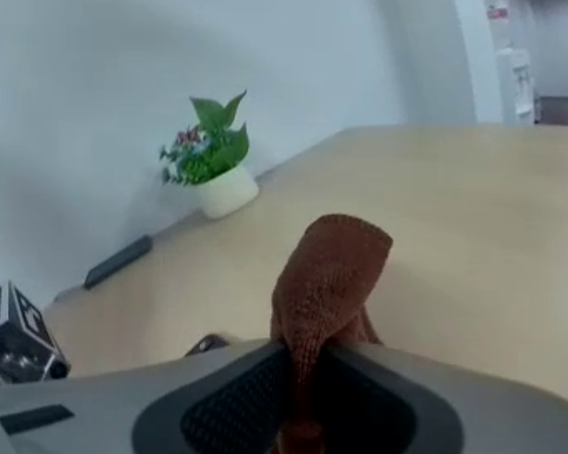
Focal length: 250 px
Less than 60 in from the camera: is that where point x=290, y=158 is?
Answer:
yes
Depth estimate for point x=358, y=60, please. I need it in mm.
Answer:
752 mm
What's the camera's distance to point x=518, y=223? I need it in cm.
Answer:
19.8 cm
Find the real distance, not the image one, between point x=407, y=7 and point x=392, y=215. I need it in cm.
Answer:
104.5 cm
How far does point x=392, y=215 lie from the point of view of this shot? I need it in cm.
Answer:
30.1 cm
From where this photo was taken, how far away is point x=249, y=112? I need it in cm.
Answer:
60.7 cm
